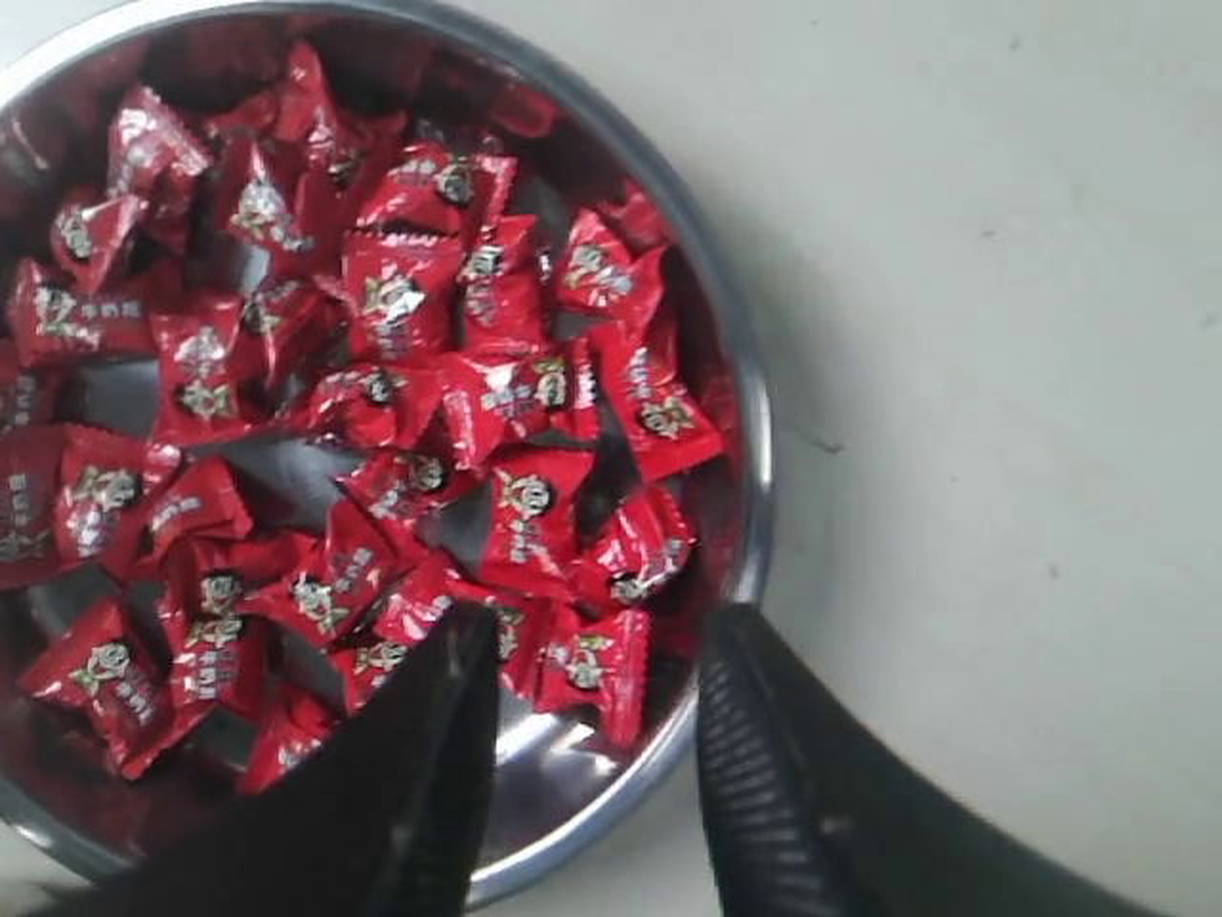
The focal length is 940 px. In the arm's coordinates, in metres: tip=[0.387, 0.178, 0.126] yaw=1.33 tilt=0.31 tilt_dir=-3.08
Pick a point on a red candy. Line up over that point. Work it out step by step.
Red candy: pixel (592, 660)
Spot straight below the gripper: (640, 516)
Offset right in the image ≈ -0.011 m
Offset up in the image ≈ -0.036 m
Image right, in the arm's axes = (cos(yaw), sin(yaw)) = (cos(1.33), sin(1.33)) = (0.238, 0.971)
Image up, in the arm's axes = (-sin(yaw), cos(yaw)) = (-0.971, 0.238)
Move = offset right × image right + offset up × image up = -0.011 × (0.238, 0.971) + (-0.036) × (-0.971, 0.238) = (0.032, -0.019) m
New position = tip + move = (0.387, 0.178) + (0.032, -0.019) = (0.419, 0.159) m
Distance to move = √(0.032² + (-0.019)²) = 0.037 m
Lined up before the move (within 0.02 m)? 0.037 ≥ 0.02, so no
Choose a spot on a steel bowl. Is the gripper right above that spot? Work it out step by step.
Steel bowl: pixel (566, 788)
Spot straight below the gripper: (640, 516)
Offset right in the image ≈ -0.018 m
Offset up in the image ≈ -0.071 m
Image right, in the arm's axes = (cos(yaw), sin(yaw)) = (cos(1.33), sin(1.33)) = (0.238, 0.971)
Image up, in the arm's axes = (-sin(yaw), cos(yaw)) = (-0.971, 0.238)
Move = offset right × image right + offset up × image up = -0.018 × (0.238, 0.971) + (-0.071) × (-0.971, 0.238) = (0.065, -0.034) m
New position = tip + move = (0.387, 0.178) + (0.065, -0.034) = (0.452, 0.144) m
Distance to move = √(0.065² + (-0.034)²) = 0.073 m
Lined up (within 0.02 m)? 0.073 ≥ 0.02, so no
